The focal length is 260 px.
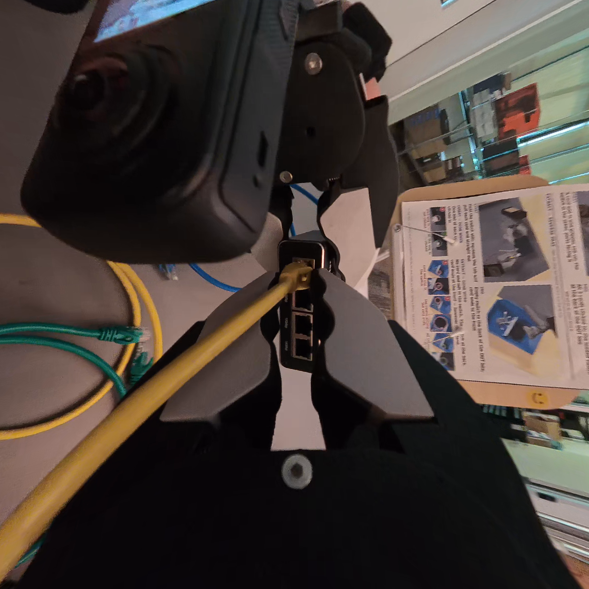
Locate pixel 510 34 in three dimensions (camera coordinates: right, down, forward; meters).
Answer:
(1.852, -2.220, 2.133)

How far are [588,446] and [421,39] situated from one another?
5.990 metres

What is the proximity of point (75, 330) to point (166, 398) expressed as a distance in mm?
191

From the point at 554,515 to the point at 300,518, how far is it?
177.24 inches

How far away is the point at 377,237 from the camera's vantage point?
14.1cm

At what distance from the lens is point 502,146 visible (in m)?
3.355

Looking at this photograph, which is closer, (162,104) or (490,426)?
(162,104)

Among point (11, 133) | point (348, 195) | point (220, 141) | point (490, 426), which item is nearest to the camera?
point (220, 141)

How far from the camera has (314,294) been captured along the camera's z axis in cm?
12.0

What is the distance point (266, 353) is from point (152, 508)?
0.141ft

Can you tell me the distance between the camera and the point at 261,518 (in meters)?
0.045

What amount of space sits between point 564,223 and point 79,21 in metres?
0.600

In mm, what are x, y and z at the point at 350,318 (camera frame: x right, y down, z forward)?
(21, 9, 95)

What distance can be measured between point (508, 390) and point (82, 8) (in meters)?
0.637

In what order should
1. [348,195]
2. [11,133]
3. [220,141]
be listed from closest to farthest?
[220,141] → [348,195] → [11,133]

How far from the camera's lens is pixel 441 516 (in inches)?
1.75

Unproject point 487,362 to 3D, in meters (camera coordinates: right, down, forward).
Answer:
(0.280, 0.098, 0.372)

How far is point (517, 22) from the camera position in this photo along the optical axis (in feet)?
6.896

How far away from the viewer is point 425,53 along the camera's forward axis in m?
2.565

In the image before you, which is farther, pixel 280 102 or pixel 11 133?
pixel 11 133

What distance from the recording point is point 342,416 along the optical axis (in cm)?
7.0

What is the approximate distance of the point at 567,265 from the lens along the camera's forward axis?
1.151 feet

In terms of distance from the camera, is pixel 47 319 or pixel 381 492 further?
pixel 47 319
